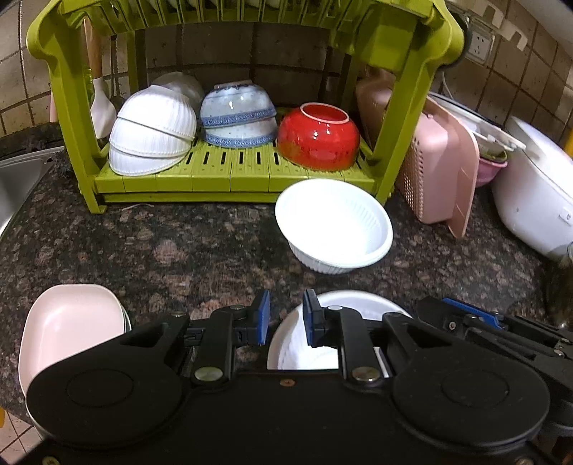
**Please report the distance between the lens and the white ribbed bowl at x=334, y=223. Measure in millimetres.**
325 millimetres.

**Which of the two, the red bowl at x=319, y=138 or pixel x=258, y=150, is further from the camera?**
Pixel x=258, y=150.

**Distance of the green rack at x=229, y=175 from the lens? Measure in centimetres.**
31.6 centimetres.

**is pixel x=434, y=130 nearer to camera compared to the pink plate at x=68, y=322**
No.

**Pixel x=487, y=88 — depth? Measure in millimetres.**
497 millimetres.

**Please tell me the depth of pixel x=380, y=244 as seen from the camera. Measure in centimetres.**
26.9 centimetres.

